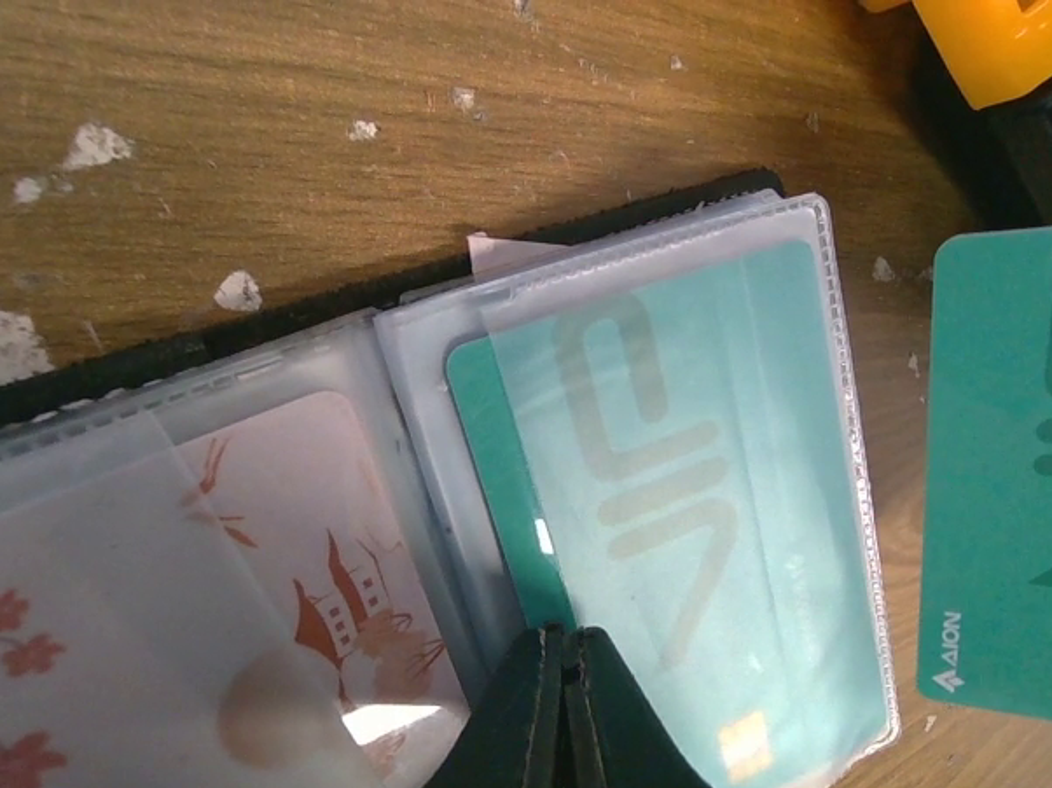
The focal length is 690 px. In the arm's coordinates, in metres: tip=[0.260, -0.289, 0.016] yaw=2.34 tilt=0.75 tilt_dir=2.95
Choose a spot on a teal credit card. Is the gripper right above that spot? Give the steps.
Teal credit card: at (1019, 589)
Going straight down, the gripper lands at: (531, 656)
Gap right in the picture ≈ 0.066 m
Gap up in the picture ≈ 0.007 m
Picture right, in the arm's axes = (cos(yaw), sin(yaw)) = (cos(2.34), sin(2.34)) = (-0.696, 0.718)
Picture up, in the arm's axes = (-sin(yaw), cos(yaw)) = (-0.718, -0.696)
Move = gap right × picture right + gap up × picture up = 0.066 × (-0.696, 0.718) + 0.007 × (-0.718, -0.696) = (-0.051, 0.043) m
Goal = tip + move = (0.260, -0.289) + (-0.051, 0.043) = (0.209, -0.246) m
Length of the move = √((-0.051)² + 0.043²) = 0.067 m
Lined up (within 0.02 m)? 0.067 ≥ 0.02, so no
